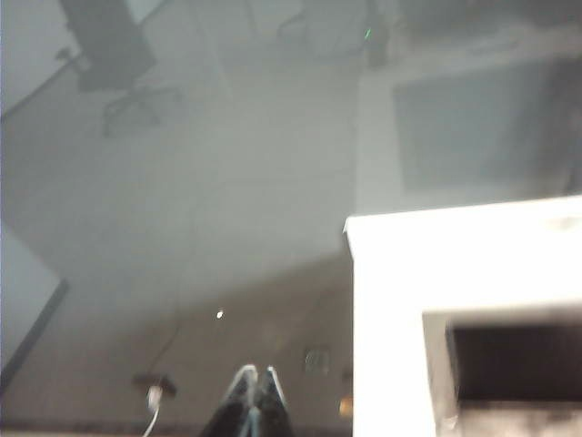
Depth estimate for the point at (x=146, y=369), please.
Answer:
99.3 centimeters
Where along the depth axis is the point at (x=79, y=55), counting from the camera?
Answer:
46.6 centimeters
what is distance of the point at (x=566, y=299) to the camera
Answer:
48.5 centimeters
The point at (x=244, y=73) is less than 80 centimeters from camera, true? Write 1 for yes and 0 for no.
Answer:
1
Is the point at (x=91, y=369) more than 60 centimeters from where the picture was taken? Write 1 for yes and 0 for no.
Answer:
1
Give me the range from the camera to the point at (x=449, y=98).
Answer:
46.6 centimeters
